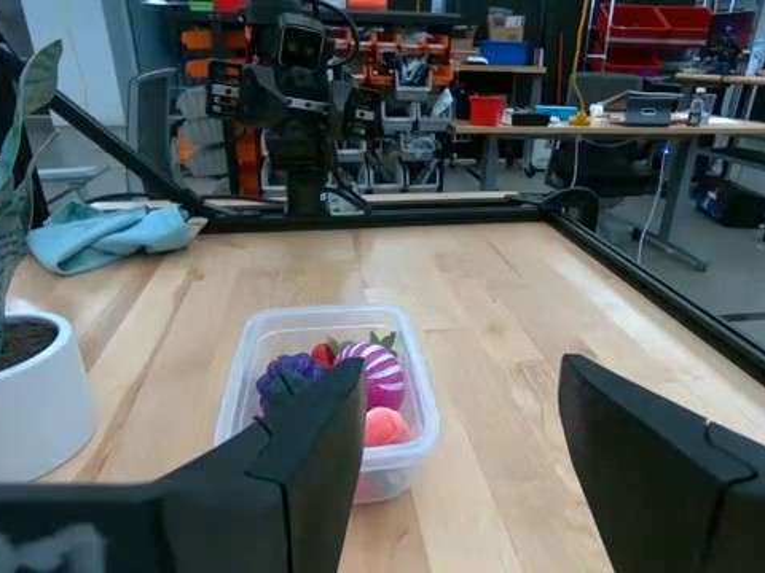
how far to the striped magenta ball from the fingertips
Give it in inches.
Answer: about 9.1in
